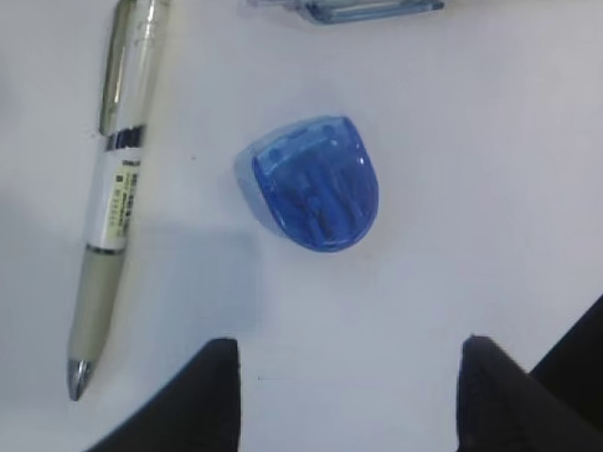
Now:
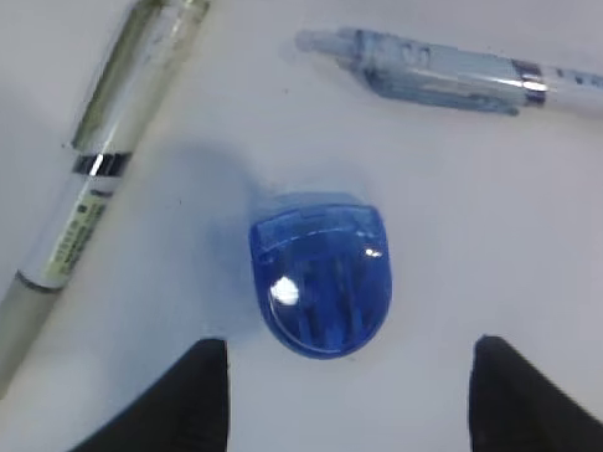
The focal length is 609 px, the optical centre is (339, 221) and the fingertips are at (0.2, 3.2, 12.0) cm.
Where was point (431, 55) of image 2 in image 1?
out of view
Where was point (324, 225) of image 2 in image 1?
[309, 140]
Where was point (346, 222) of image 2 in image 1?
[326, 133]
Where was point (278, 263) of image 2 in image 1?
[280, 181]
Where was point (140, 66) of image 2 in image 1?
[132, 51]
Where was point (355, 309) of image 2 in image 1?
[353, 202]
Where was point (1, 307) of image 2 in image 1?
[82, 274]
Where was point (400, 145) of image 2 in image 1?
[354, 62]
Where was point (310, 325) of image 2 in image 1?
[319, 225]
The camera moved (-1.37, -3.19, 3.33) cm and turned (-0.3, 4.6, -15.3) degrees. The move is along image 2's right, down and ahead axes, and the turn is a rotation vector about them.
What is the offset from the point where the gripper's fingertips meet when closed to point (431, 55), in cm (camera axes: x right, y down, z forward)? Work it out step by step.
Match in image 1: out of view, so can't triangulate
Depth ≈ 15.8 cm
Right of the camera = (x - centre x) * depth / focal length = (431 - 339) * 15.8 / 609 = 2.4 cm
Down from the camera = (y - centre y) * depth / focal length = (55 - 221) * 15.8 / 609 = -4.3 cm
From the fingertips = (right, down, depth) - fingertips = (2.4, -4.3, 15.8) - (0.2, 3.2, 12.0) = (2.2, -7.5, 3.8) cm
Would closing now pinch that exact spot? no
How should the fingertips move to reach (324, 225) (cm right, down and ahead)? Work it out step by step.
Match in image 1: (309, 140)
Lens distortion: small
With the camera's turn undone = (309, 140) rotated by (0.3, -4.6, 15.3) degrees = (283, 125)
Disparity in y = 125 - 225 = -100 px
Pixels from centre = 125 - 221 = -96 px
Depth = (focal length * move down - pixels from centre * move ahead) / disparity = (609 * (-3.19) - (-96) * 3.33) / (-100) = (-1942.71 - (-319.68)) / (-100) = -1623.03 / (-100) = 16.2 cm
Right of the camera = (x - centre x) * depth / focal length = (324 - 339) * 16.2 / 609 = -0.4 cm
Down from the camera = (y - centre y) * depth / focal length = (225 - 221) * 16.2 / 609 = 0.1 cm
From the fingertips = (right, down, depth) - fingertips = (-0.4, 0.1, 16.2) - (0.2, 3.2, 12.0) = (-0.6, -3.1, 4.2) cm
Would closing now pinch that exact spot? no
